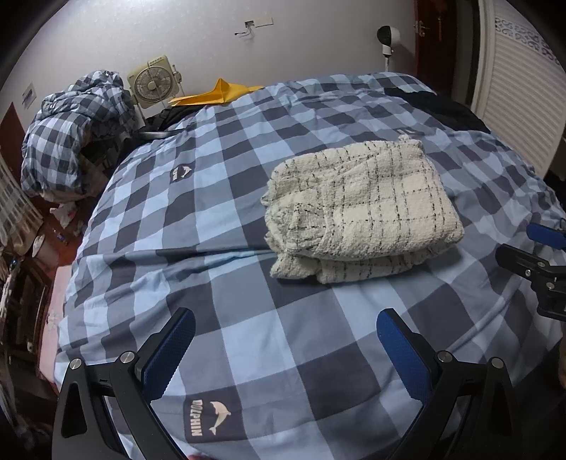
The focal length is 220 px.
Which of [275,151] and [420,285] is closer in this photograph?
[420,285]

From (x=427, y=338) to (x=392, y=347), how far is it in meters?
0.19

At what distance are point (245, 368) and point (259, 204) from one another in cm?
27.8

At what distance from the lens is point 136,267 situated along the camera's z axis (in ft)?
1.14

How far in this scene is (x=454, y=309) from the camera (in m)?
0.22

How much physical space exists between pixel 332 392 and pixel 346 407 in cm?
2.6

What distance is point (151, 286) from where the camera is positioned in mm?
317

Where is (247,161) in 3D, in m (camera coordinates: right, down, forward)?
(-0.093, -0.195, 0.483)

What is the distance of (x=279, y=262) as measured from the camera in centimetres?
26.9

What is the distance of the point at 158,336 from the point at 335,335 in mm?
221

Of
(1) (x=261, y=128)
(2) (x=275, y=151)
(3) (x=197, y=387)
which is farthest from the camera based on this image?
(1) (x=261, y=128)

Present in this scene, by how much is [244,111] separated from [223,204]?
1.590 ft

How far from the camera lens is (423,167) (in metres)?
0.24

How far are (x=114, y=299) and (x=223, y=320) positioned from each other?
0.24m

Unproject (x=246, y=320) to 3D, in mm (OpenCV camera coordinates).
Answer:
(-55, 100, 272)

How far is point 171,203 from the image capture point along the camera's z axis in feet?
1.45

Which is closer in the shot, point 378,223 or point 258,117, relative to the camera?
point 378,223

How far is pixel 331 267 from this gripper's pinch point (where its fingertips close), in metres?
0.14

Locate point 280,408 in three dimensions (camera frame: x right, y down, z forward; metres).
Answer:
(-0.008, 0.189, 0.200)

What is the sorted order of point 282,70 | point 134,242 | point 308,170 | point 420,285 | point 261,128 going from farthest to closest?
point 282,70 > point 261,128 > point 134,242 > point 308,170 > point 420,285

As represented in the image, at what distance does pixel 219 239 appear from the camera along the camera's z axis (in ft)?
1.17

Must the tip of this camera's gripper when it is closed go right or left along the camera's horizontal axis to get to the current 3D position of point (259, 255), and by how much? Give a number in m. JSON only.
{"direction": "left", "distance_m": 0.042}

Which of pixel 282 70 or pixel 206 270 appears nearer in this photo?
pixel 206 270

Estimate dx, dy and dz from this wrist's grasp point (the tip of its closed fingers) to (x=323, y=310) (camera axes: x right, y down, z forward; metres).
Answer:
(0.046, 0.050, 0.138)

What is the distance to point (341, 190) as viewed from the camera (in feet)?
0.88

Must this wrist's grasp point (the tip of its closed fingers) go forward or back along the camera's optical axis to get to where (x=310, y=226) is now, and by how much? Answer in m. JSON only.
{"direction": "forward", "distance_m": 0.105}

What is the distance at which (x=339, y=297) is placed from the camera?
10.91 inches
